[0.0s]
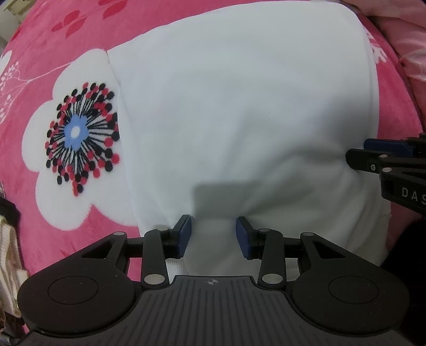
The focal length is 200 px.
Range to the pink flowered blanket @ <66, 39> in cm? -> 21.9 cm.
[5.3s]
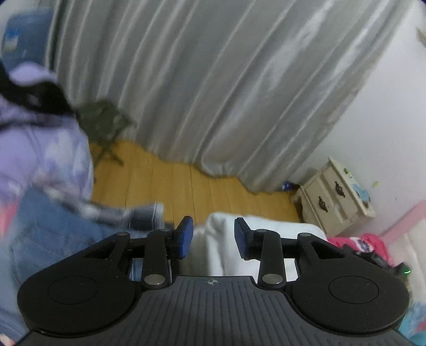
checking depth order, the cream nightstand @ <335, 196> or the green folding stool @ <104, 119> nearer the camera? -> The green folding stool.
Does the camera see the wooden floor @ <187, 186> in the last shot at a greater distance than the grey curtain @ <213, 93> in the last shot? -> Yes.
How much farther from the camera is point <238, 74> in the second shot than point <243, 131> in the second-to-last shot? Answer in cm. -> 85.7 cm.
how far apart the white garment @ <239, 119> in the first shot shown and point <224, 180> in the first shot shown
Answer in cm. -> 4.6 cm.
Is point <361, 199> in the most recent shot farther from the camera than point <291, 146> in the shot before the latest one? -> Yes.
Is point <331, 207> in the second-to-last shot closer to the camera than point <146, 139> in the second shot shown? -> Yes.
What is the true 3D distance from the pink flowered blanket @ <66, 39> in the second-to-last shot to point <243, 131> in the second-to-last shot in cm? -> 35.7 cm.
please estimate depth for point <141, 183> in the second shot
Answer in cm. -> 112.1 cm.
